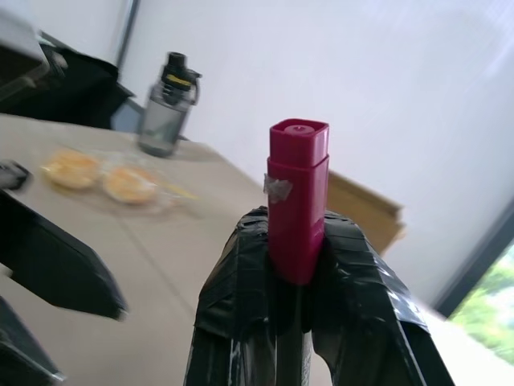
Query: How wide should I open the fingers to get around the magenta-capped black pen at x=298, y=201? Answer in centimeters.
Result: around 1.2 centimeters
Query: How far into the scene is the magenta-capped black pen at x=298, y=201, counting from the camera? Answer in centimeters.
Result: around 6.0 centimeters
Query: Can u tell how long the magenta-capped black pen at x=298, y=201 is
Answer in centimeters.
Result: around 3.4 centimeters
